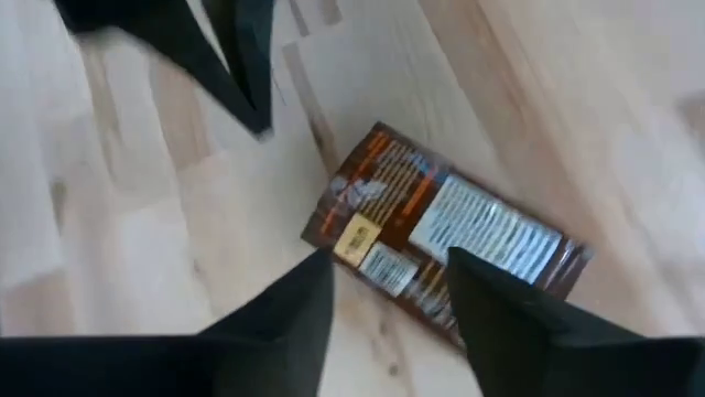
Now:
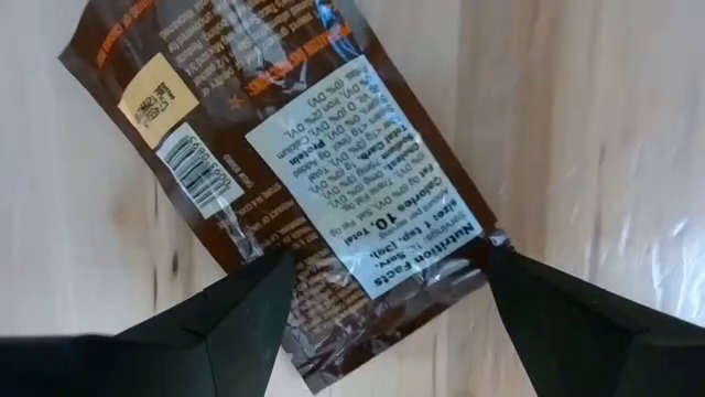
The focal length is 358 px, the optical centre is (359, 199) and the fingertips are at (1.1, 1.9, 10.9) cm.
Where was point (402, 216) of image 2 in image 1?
[510, 246]
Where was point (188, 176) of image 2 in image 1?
[382, 274]
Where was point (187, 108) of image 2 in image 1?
[375, 235]
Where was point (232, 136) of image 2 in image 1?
[401, 236]
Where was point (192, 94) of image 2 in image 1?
[376, 226]
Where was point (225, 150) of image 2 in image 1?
[402, 246]
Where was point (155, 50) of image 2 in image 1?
[354, 212]
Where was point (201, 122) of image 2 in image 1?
[385, 238]
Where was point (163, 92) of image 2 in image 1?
[362, 231]
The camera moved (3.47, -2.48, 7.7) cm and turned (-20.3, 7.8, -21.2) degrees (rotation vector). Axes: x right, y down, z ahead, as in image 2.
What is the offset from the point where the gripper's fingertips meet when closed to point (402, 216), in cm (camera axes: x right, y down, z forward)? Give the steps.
Match in image 1: (510, 246)
Lens distortion: small
Corrected for the turn = (510, 246) rotated by (20.3, -7.8, 21.2) degrees = (452, 162)
Disparity in y = 162 - 216 = -54 px
Pixels from centre = 162 - 199 = -37 px
Depth = (focal length * move down - pixels from centre * move ahead) / disparity = (358 * (-2.48) - (-37) * 7.7) / (-54) = (-887.84 - (-284.9)) / (-54) = -602.94 / (-54) = 11.2 cm
Right of the camera = (x - centre x) * depth / focal length = (402 - 359) * 11.2 / 358 = 1.3 cm
Down from the camera = (y - centre y) * depth / focal length = (216 - 199) * 11.2 / 358 = 0.5 cm
Offset = (right, down, depth) - fingertips = (1.3, 0.5, 11.2) - (1.1, 1.9, 10.9) = (0.2, -1.4, 0.3) cm
Would the fingertips close on that exact spot? maybe
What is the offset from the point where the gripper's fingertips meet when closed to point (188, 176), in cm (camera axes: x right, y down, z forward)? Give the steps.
Match in image 1: (382, 274)
Lens distortion: small
Corrected for the turn = (382, 274) rotated by (20.3, -7.8, 21.2) degrees = (329, 143)
Disparity in x = 329 - 188 = 141 px
Pixels from centre = 329 - 359 = -30 px
Depth = (focal length * move right - pixels from centre * move ahead) / disparity = (358 * 3.47 - (-30) * 7.7) / 141 = (1242.26 - (-231)) / 141 = 1473.26 / 141 = 10.4 cm
Right of the camera = (x - centre x) * depth / focal length = (188 - 359) * 10.4 / 358 = -5.0 cm
Down from the camera = (y - centre y) * depth / focal length = (176 - 199) * 10.4 / 358 = -0.7 cm
Offset = (right, down, depth) - fingertips = (-5.0, -0.7, 10.4) - (1.1, 1.9, 10.9) = (-6.1, -2.6, -0.5) cm
Would the fingertips close on that exact spot? no
